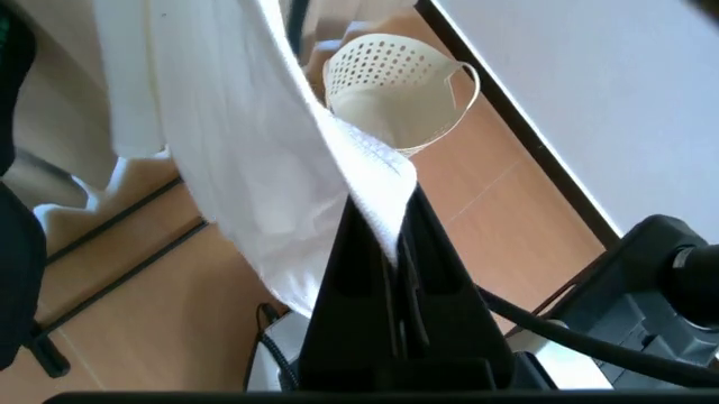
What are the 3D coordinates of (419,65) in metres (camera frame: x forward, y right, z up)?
(1.249, 0.222, 0.470)

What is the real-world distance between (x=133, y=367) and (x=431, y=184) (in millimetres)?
1174

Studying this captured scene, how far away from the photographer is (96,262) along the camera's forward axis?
1096mm

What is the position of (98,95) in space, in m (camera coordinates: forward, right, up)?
(0.814, -0.574, 0.240)

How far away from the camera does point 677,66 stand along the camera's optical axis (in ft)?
3.37

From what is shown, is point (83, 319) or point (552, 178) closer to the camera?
point (83, 319)

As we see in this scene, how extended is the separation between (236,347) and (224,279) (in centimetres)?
21.1

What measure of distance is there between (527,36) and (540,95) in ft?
0.77

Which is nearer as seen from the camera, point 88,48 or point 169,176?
point 88,48

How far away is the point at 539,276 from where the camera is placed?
1.47 metres

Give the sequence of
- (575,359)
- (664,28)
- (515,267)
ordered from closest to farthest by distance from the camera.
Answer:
(575,359) < (664,28) < (515,267)

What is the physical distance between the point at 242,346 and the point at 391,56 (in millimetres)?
1066

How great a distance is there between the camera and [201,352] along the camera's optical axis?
1.10m

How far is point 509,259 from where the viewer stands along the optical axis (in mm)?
1469

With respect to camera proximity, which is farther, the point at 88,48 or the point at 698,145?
the point at 698,145

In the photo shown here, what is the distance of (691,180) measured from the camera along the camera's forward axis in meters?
1.16

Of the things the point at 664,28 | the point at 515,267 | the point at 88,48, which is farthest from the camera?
the point at 515,267

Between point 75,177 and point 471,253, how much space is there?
1323mm

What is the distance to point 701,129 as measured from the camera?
3.505 ft

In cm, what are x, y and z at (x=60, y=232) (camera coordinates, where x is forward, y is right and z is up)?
(109.2, -88.5, -9.1)

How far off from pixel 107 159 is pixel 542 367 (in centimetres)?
116.9

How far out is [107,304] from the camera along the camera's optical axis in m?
1.08

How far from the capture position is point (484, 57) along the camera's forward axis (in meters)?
1.52
